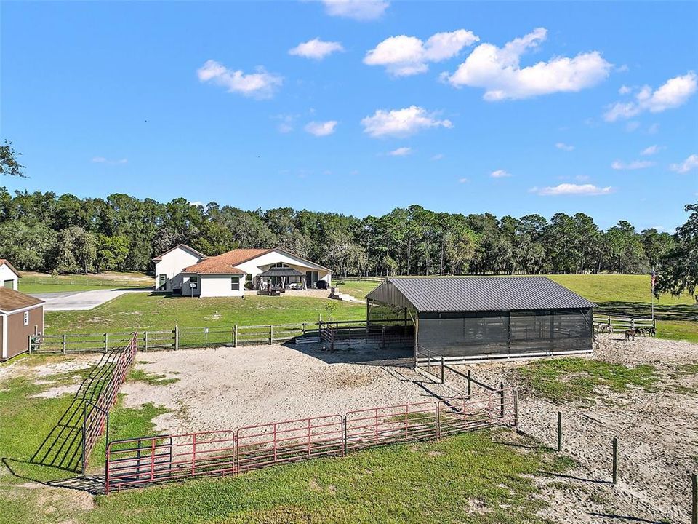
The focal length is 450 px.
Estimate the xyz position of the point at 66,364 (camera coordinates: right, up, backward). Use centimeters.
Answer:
(-1331, -481, -2120)

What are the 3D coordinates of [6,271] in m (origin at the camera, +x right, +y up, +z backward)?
(-23.10, -0.66, -30.31)

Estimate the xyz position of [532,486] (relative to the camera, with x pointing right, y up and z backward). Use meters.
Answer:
(4.13, -5.05, -10.12)

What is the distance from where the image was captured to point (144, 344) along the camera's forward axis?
2484 centimetres

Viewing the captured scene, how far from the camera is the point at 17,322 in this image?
22438mm

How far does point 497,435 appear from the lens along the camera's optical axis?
1305 cm

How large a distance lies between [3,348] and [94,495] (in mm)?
15833

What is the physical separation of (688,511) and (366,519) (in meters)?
6.72

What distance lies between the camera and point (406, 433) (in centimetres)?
1254

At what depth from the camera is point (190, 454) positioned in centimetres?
1116

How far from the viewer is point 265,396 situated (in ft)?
55.4

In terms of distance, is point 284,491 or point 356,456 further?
point 356,456

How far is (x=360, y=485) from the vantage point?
32.6ft

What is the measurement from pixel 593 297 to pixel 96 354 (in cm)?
5886

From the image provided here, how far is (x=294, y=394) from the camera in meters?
17.1

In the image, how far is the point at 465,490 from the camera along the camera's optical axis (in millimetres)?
9820

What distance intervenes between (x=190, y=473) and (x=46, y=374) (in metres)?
12.8

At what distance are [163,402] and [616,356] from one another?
871 inches

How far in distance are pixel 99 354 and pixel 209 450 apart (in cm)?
1476

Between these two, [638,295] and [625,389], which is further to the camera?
[638,295]

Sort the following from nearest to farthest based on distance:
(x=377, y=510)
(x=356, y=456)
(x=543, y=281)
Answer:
1. (x=377, y=510)
2. (x=356, y=456)
3. (x=543, y=281)

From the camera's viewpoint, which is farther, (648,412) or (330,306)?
(330,306)

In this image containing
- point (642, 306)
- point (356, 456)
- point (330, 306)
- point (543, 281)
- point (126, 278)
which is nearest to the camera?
point (356, 456)
